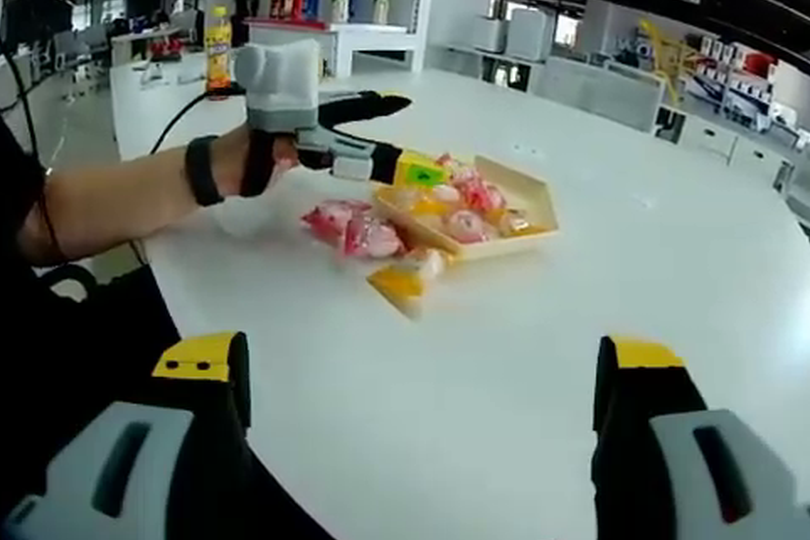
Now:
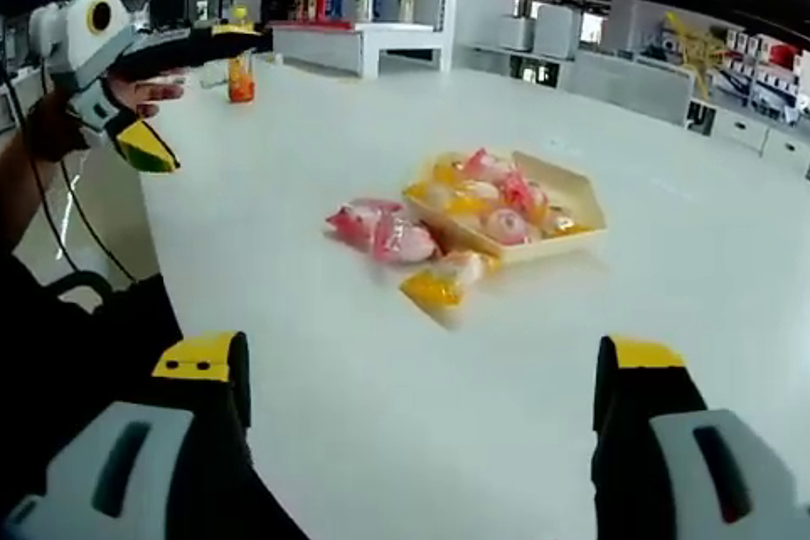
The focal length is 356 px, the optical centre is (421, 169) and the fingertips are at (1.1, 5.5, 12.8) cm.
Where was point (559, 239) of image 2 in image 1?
[514, 239]
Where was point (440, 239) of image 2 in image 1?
[404, 237]
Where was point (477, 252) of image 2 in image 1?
[438, 249]
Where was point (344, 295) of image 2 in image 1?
[316, 288]
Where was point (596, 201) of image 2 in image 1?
[552, 204]
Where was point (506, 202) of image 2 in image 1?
[466, 204]
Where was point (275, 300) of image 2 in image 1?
[256, 291]
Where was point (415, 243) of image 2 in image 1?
[382, 240]
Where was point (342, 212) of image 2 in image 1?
[316, 211]
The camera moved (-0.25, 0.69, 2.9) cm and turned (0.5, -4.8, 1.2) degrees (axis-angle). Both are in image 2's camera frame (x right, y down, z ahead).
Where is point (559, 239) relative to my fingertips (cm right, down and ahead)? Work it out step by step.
Same point in image 1: (514, 239)
Lens distortion: too large to triangulate
Depth by eye: about 27.6 cm
Right of the camera: about 11.5 cm
Down from the camera: about 5.9 cm
Offset = (right, down, depth) - fingertips = (11.5, 5.9, 27.6) - (1.1, 5.5, 12.8) = (10.4, 0.4, 14.8) cm
Between the fingers? no
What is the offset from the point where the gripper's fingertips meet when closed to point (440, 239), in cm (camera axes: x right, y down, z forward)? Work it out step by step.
Same point in image 1: (404, 237)
Lens distortion: small
Corrected for the turn = (404, 237) rotated by (-0.5, 4.8, -1.2) degrees = (435, 240)
Shift in x = 435 - 440 = -5 px, too small to triangulate
Depth by eye: about 30.8 cm
Right of the camera: about 1.7 cm
Down from the camera: about 6.2 cm
Offset = (right, down, depth) - fingertips = (1.7, 6.2, 30.8) - (1.1, 5.5, 12.8) = (0.6, 0.7, 18.0) cm
Between the fingers? no
